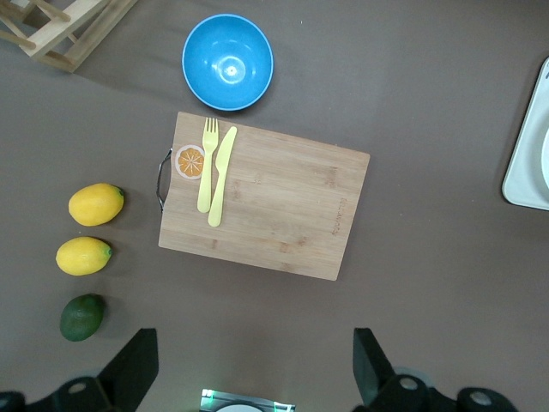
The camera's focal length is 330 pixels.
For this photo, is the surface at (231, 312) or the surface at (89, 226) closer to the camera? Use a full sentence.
Of the two, the surface at (231, 312) and the surface at (89, 226), the one nearest the camera is the surface at (89, 226).
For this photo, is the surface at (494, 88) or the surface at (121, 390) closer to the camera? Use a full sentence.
Of the two, the surface at (494, 88) and the surface at (121, 390), the one nearest the camera is the surface at (121, 390).
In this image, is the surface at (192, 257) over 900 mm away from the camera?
No
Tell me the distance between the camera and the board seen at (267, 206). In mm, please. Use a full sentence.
Along the camera's viewing axis, the board seen at (267, 206) is 579 mm out.
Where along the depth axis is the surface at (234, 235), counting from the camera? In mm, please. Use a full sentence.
Measured from the camera, the surface at (234, 235) is 589 mm away.
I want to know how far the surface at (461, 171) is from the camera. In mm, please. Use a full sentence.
The camera's distance to the surface at (461, 171) comes out to 592 mm.
